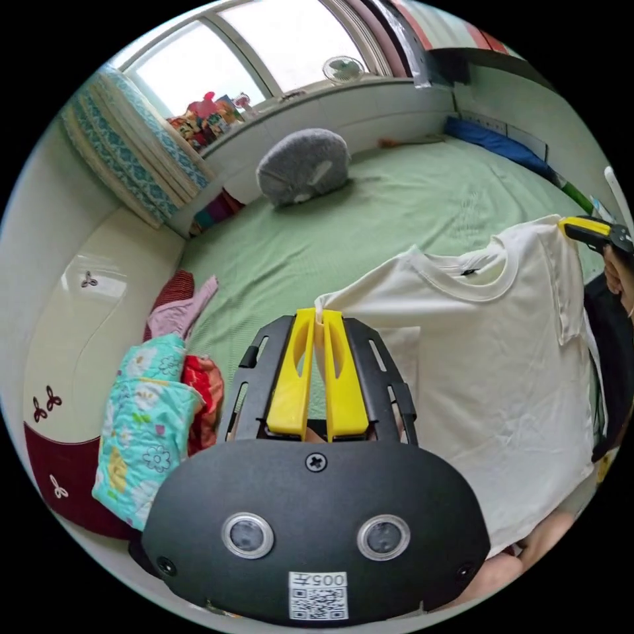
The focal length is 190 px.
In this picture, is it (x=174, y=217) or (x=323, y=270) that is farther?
(x=174, y=217)

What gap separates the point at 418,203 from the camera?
1.882 feet

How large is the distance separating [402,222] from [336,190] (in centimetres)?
46.9

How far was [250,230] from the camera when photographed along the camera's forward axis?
946 mm

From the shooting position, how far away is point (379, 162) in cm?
86.5

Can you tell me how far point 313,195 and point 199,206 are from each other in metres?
0.954

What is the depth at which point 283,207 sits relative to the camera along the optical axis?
92.8cm

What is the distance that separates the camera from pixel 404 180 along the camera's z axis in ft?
2.248

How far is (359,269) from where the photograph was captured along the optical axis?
20.27 inches

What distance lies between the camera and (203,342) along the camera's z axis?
0.654m

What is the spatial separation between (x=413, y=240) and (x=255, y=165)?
1193 millimetres

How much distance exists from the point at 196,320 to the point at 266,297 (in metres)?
0.403

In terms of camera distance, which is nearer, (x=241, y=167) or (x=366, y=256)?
(x=366, y=256)

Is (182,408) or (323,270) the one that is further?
(323,270)

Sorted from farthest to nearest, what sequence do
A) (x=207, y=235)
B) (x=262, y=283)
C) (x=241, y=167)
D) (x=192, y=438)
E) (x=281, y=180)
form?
1. (x=207, y=235)
2. (x=241, y=167)
3. (x=281, y=180)
4. (x=262, y=283)
5. (x=192, y=438)

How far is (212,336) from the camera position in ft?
2.134

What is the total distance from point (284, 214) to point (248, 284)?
462 millimetres

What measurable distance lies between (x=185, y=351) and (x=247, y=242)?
2.009 ft

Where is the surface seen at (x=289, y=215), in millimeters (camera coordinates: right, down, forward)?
(-137, -507, 851)

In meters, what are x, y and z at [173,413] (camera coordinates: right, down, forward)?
(-0.384, 0.253, 0.365)

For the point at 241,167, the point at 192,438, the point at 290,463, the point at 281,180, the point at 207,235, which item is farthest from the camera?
the point at 207,235

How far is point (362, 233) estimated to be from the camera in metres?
0.596

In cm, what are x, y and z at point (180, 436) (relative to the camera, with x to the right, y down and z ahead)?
(-36.3, 31.1, 34.6)
